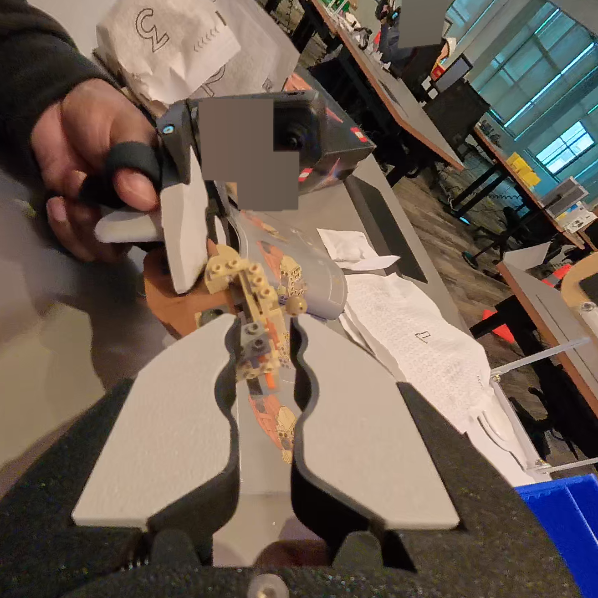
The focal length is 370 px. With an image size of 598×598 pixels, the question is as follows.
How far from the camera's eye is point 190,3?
43.8 cm

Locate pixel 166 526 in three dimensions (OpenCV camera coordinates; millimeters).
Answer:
(-23, 40, 57)

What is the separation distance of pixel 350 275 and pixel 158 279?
35.1 cm

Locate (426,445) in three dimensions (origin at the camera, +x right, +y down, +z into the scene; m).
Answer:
(0.027, 0.032, 0.077)

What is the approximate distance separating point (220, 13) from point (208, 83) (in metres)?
0.065

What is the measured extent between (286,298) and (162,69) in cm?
31.0

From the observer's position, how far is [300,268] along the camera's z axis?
1.218 ft

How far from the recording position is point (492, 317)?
205.2cm

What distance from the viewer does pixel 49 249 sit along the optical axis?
0.257 m

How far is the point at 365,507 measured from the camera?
62mm

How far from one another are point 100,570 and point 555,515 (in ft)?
1.453

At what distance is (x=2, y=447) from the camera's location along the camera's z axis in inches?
6.59

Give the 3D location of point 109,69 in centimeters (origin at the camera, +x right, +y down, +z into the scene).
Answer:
(-22.6, -26.4, 45.3)

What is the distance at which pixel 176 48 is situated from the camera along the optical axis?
443 millimetres

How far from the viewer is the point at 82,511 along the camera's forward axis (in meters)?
0.056

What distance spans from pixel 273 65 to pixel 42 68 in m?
0.252

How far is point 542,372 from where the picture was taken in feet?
5.739
